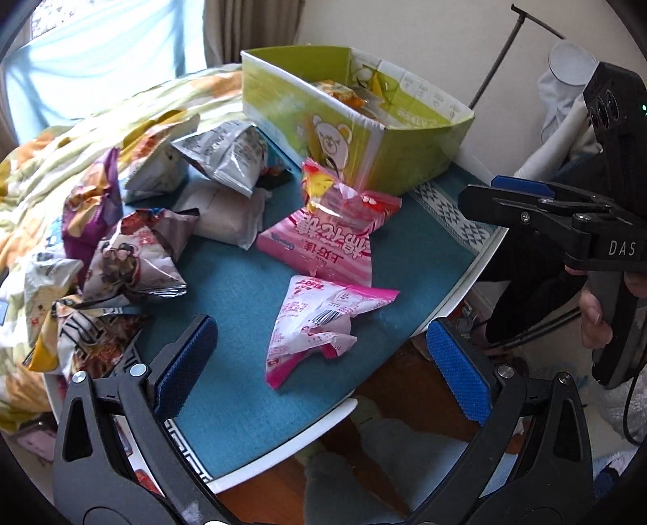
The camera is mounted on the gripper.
How far from the camera would you say point 169,185 is? Roughly 24.7 centimetres
If I'm looking through this camera, how far away is point 162,104? Roughly 65.2 centimetres
Relative to point 356,363, how far back does point 252,84 sit? Roughly 8.3 centimetres
How far does point 252,84 sit from point 191,274? Roughly 26.6 centimetres
